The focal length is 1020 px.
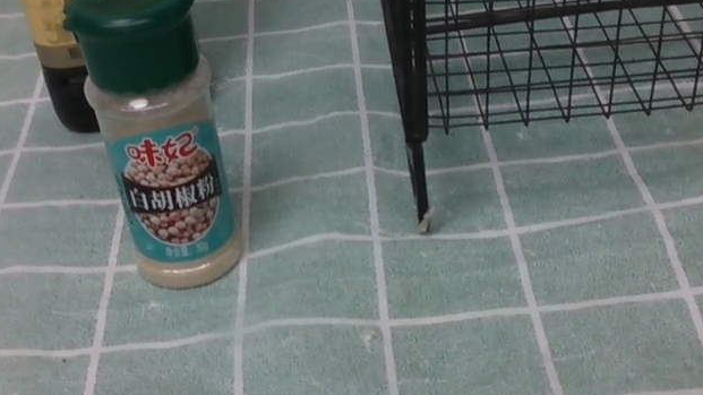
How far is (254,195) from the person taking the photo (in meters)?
0.39

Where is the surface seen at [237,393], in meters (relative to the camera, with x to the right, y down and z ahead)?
(-0.035, 0.060, 0.311)

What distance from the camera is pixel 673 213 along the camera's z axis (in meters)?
0.37

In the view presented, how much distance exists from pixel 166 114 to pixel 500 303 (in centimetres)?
12.3

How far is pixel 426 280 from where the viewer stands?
0.35 m

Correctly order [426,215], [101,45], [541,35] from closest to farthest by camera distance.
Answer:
[101,45] → [426,215] → [541,35]

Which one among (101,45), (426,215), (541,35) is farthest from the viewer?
(541,35)

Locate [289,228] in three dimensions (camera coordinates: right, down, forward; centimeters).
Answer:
(-2.3, 1.1, 37.4)

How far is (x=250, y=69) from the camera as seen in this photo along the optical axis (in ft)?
1.53

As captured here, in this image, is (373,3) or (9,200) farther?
(373,3)

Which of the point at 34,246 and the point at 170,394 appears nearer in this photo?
the point at 170,394

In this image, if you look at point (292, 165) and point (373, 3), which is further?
point (373, 3)

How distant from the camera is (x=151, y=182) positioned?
0.33 m

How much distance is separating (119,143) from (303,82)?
0.488 feet

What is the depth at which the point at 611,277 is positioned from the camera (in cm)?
34.2

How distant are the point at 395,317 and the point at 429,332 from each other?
13mm

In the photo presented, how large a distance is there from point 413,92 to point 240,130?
0.11m

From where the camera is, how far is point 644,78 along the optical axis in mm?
430

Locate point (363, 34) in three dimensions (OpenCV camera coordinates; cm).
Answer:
(0.6, -7.6, 48.4)

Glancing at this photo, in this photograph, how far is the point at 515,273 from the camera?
0.35 m

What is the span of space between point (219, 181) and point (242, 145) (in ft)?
0.27

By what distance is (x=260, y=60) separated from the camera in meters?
0.47

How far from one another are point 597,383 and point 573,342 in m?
0.02
